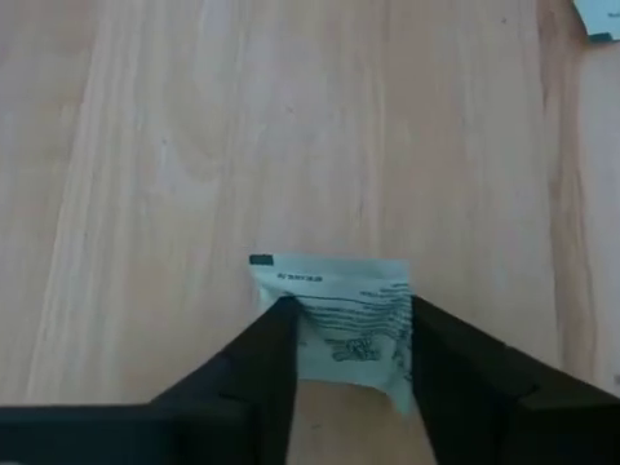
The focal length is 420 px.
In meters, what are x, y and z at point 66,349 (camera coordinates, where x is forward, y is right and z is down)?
(0.106, -0.062, 0.030)

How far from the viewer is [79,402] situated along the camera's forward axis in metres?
0.103

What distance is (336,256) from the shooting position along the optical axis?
107 mm

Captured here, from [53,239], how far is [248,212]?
5.3cm

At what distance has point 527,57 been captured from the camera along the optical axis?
115 millimetres

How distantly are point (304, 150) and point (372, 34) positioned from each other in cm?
3.9

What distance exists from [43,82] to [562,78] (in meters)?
0.146

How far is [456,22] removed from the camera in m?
0.117

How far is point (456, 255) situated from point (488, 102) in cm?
4.3

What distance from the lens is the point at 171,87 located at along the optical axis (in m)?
0.117

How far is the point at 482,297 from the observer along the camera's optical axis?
104 mm

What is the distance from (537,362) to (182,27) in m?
0.121

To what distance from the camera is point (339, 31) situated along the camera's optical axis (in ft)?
0.388

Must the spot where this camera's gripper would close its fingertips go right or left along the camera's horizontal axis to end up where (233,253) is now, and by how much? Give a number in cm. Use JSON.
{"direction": "left", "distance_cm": 2.9}

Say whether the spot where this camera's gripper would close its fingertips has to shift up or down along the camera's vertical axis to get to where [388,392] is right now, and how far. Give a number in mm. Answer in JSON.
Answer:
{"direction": "down", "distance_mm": 17}

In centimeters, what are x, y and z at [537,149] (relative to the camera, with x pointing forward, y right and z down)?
(11.0, 6.0, -2.2)

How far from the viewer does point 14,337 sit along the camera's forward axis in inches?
4.19

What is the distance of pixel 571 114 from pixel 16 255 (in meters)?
0.153

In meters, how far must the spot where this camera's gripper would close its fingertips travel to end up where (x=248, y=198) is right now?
0.039

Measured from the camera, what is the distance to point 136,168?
0.372ft

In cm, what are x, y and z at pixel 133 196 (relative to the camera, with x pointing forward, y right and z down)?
(11.2, -4.7, -1.0)

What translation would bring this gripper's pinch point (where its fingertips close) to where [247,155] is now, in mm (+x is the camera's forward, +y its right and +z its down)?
(3, -26, -41)
